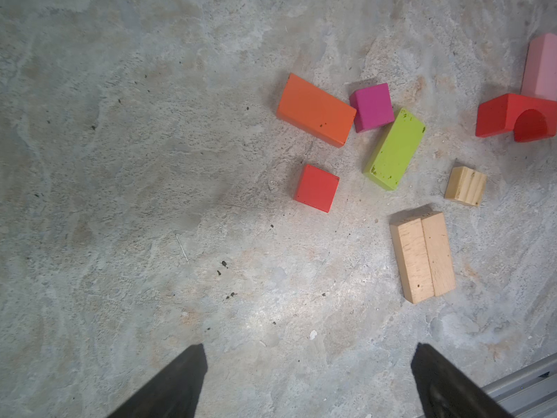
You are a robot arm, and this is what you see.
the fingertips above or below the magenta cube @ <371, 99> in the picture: below
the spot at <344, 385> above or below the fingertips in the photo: below
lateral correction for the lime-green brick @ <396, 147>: right
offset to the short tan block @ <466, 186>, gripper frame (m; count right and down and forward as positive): (0.154, -0.017, 0.152)
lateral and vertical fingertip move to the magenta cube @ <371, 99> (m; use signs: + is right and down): (0.054, -0.087)
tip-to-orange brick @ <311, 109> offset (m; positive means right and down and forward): (0.004, -0.080, 0.141)
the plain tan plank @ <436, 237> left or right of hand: right
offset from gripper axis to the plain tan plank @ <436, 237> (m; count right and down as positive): (0.125, 0.024)
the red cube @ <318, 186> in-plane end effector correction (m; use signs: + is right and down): (0.009, -0.026)
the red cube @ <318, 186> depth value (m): 0.192
